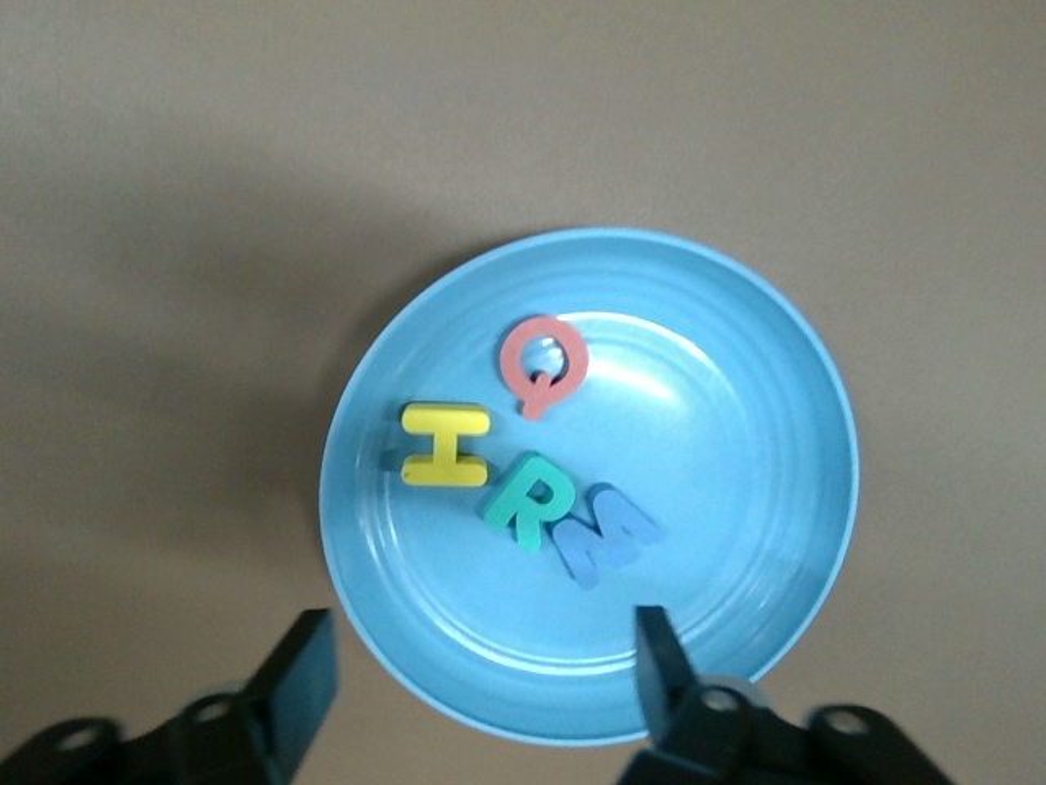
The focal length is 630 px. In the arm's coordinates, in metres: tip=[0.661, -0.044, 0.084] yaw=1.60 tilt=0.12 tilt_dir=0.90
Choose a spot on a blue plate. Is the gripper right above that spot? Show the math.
Blue plate: pixel (768, 540)
Where the gripper would land: (477, 511)
Error right in the picture ≈ 0.116 m
Error up in the picture ≈ -0.015 m
Picture right, in the arm's axes = (cos(yaw), sin(yaw)) = (cos(1.60), sin(1.60)) = (-0.029, 1.000)
Picture up, in the arm's axes = (-sin(yaw), cos(yaw)) = (-1.000, -0.029)
Move = error right × picture right + error up × picture up = 0.116 × (-0.029, 1.000) + (-0.015) × (-1.000, -0.029) = (0.012, 0.116) m
New position = tip + move = (0.661, -0.044) + (0.012, 0.116) = (0.673, 0.072) m
Length of the move = √(0.012² + 0.116²) = 0.117 m
Lined up (within 0.02 m)? 0.117 ≥ 0.02, so no
